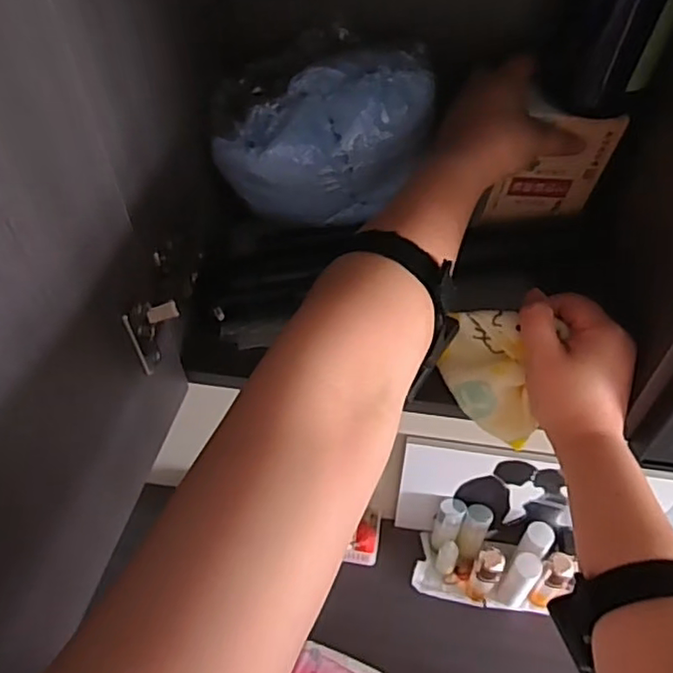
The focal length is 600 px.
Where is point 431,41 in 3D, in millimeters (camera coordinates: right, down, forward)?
(76, -236, 484)

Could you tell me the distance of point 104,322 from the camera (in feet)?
1.133

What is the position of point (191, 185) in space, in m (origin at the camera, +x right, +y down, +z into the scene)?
(-0.109, -0.114, 0.456)

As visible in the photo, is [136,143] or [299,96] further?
[299,96]

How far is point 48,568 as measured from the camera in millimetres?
331

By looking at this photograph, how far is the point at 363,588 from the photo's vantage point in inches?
44.86

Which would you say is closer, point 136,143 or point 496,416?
point 136,143

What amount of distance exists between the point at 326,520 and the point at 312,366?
0.073 metres

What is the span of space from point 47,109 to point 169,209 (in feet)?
0.522

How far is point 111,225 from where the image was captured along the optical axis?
1.110ft

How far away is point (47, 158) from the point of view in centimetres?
27.6

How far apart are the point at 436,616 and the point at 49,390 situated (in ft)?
3.319

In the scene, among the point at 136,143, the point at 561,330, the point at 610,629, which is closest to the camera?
the point at 610,629

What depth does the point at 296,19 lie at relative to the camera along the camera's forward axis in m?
0.489

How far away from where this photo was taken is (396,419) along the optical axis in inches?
12.71

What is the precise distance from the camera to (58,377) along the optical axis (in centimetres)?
31.3

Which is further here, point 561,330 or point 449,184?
point 561,330

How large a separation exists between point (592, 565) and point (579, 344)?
13.8 centimetres

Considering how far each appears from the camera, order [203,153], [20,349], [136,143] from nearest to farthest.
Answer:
[20,349]
[136,143]
[203,153]

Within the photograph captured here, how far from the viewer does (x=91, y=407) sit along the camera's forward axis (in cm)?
34.5

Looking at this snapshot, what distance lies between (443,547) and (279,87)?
35.31 inches

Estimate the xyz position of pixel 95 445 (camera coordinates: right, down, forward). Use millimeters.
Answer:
(-141, 64, 354)

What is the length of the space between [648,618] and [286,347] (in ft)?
0.732
